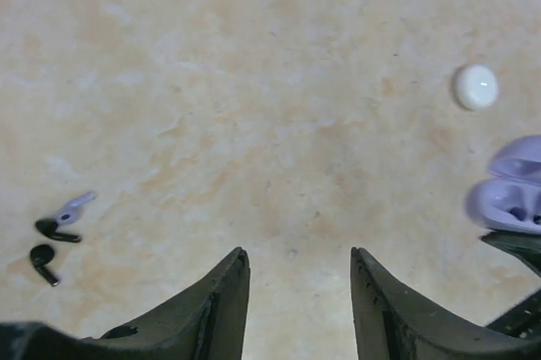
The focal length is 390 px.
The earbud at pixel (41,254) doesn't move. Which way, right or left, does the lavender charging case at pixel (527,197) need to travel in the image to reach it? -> left
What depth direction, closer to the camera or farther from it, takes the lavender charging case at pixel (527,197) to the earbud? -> farther
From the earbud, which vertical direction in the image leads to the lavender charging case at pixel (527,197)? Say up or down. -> up
